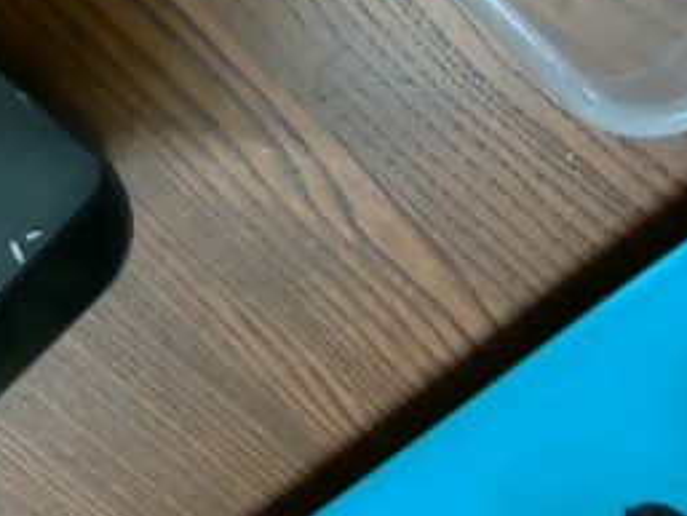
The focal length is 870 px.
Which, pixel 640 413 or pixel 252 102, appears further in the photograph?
pixel 640 413

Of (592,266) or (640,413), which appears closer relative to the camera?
(592,266)

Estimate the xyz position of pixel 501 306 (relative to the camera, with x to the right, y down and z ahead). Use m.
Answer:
(0.046, 0.014, 0.276)

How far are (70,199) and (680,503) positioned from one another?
229mm

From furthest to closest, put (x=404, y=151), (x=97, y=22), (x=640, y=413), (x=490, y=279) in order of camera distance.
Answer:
1. (x=640, y=413)
2. (x=490, y=279)
3. (x=404, y=151)
4. (x=97, y=22)

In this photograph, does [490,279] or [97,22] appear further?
[490,279]

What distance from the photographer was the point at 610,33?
0.245 meters

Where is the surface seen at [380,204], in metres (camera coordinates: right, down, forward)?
(0.010, -0.015, 0.254)

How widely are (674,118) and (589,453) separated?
18.2cm

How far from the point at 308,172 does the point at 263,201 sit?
0.60 inches

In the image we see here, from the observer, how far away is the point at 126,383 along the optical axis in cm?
26.5

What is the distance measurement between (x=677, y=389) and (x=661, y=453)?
0.082ft

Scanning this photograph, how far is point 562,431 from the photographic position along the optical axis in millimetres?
297

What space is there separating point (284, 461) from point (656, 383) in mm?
120

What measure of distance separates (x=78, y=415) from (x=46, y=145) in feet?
0.297

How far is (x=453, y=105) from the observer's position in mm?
245

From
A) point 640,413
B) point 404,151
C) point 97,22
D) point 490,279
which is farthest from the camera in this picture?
point 640,413

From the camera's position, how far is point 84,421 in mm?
268

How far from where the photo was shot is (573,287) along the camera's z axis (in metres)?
0.278

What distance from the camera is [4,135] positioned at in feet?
0.725

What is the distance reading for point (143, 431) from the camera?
27.3cm

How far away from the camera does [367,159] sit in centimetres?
24.7

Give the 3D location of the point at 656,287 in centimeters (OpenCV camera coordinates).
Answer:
(9.2, 0.8, 27.9)
